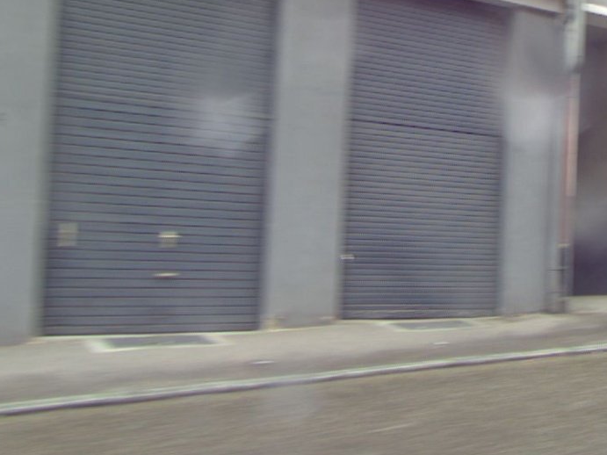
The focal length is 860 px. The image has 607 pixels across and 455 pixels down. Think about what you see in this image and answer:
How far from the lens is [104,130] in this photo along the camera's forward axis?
8.77 meters

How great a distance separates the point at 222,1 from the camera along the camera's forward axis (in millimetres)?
9194

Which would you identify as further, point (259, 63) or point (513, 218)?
point (513, 218)

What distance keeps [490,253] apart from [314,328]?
2.79 metres

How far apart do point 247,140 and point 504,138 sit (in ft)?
11.2

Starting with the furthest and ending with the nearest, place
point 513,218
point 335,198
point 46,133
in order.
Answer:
point 513,218 → point 335,198 → point 46,133

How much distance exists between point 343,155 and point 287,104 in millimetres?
907

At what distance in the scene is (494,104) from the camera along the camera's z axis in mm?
10748

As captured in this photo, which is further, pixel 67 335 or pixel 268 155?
pixel 268 155

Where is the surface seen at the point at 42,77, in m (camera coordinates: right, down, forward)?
(-2.45, -1.37, 8.45)

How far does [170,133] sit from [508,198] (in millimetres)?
4352

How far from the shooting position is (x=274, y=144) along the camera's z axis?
9.47 meters

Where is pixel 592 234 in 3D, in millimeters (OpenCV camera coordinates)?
(5072, 133, 14770)

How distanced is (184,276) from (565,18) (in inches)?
233

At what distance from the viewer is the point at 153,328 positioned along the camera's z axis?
29.8 ft

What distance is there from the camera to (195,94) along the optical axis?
919 centimetres

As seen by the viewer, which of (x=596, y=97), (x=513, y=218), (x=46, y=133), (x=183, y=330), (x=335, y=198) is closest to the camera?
(x=46, y=133)

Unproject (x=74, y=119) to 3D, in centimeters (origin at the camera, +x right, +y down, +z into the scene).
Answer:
(-220, -102, 863)

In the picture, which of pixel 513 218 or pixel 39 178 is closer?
pixel 39 178

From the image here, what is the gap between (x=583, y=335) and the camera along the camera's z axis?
915cm

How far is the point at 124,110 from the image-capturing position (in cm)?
882

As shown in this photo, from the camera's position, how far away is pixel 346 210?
999 centimetres

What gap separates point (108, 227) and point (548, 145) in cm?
563
